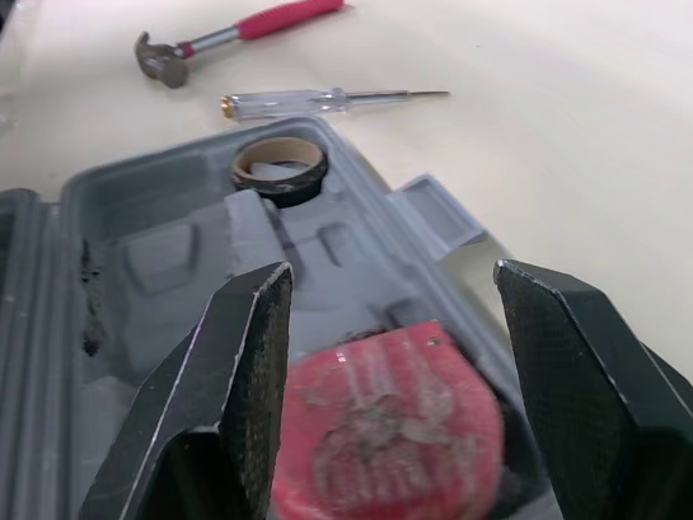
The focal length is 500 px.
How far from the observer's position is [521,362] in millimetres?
104

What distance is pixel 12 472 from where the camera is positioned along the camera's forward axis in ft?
0.422

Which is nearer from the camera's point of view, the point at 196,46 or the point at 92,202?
the point at 92,202

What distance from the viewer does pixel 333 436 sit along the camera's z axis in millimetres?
120

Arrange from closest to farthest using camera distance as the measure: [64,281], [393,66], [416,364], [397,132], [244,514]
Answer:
1. [244,514]
2. [416,364]
3. [64,281]
4. [397,132]
5. [393,66]

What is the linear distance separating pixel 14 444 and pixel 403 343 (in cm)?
10.9

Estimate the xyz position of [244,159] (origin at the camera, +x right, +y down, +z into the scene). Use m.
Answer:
(-0.043, -0.043, 0.212)

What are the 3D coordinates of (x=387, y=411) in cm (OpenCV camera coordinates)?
(1.0, 3.7, 12.4)

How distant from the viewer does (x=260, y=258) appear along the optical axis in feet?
0.558

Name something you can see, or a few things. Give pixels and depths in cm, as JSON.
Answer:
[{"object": "screwdriver", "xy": [333, 98], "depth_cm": 27.9}]

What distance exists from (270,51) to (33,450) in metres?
0.300

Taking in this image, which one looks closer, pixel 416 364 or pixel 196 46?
pixel 416 364

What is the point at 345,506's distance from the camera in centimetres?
10.9

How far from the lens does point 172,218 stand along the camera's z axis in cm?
21.6

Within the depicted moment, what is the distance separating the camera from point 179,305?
6.91 inches

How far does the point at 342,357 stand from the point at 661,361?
0.277ft

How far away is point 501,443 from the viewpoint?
4.78 inches

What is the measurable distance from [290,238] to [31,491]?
0.112 meters
